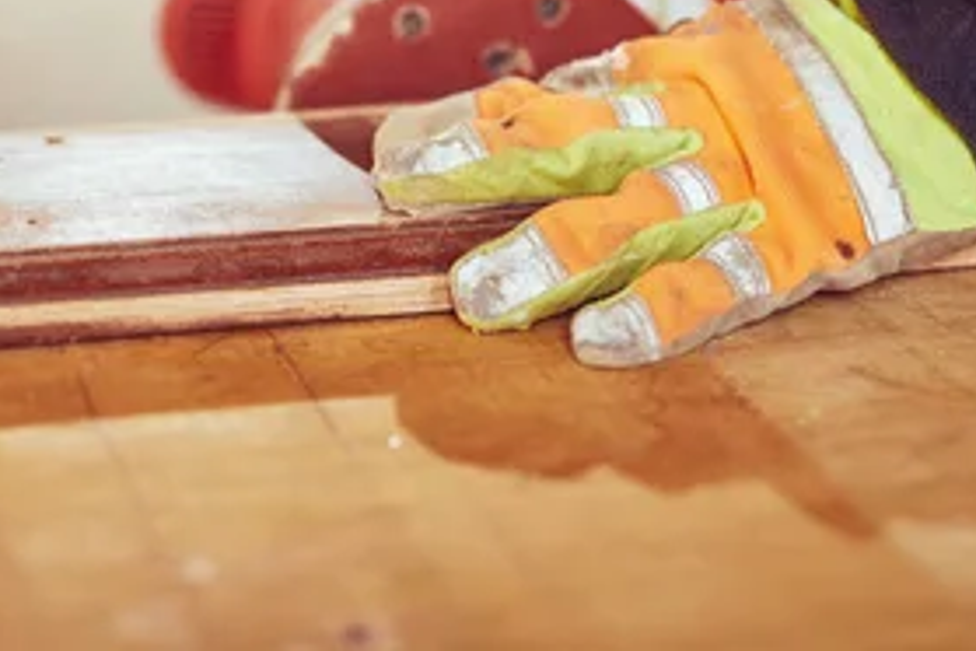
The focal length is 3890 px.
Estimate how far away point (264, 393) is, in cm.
134.7
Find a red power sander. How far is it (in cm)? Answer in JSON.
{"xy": [390, 19], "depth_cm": 157.7}
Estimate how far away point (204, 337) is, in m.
1.391
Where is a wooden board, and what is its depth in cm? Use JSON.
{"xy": [320, 229], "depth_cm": 142.5}
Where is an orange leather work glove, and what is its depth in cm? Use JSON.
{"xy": [690, 176], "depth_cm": 140.0}
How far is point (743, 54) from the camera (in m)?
1.432
